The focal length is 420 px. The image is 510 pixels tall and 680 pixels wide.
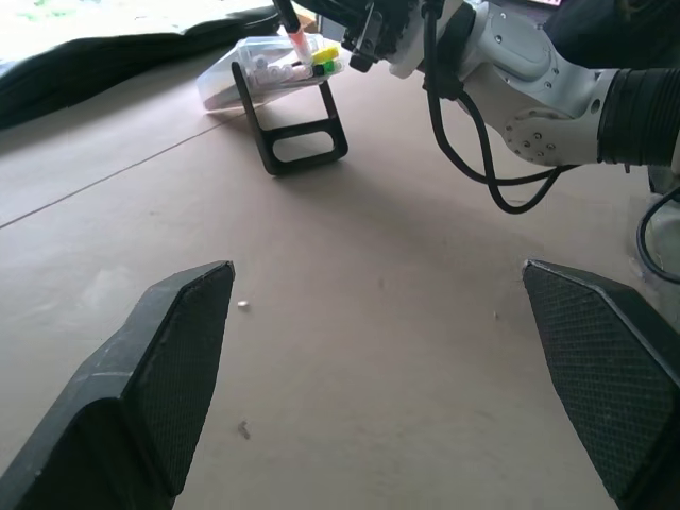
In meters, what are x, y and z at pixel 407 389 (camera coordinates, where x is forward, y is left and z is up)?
(0.204, -0.033, -0.065)

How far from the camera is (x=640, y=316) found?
66 mm

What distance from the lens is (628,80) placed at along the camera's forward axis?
0.774ft

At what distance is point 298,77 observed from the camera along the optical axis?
0.308m

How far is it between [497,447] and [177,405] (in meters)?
0.164

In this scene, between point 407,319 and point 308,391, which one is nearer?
point 308,391

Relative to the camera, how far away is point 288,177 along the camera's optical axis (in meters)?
0.339

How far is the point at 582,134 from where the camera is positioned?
249 mm

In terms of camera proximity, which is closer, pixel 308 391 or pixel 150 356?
pixel 150 356

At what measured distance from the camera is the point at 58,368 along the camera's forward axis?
0.192 m

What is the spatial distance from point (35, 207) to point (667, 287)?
1.404ft

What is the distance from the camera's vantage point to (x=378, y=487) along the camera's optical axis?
0.168 meters

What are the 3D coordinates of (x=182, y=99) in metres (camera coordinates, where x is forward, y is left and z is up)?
(0.421, 0.159, 0.159)

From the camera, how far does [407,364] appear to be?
215 millimetres

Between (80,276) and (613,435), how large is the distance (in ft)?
0.839

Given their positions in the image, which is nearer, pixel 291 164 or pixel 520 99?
pixel 520 99
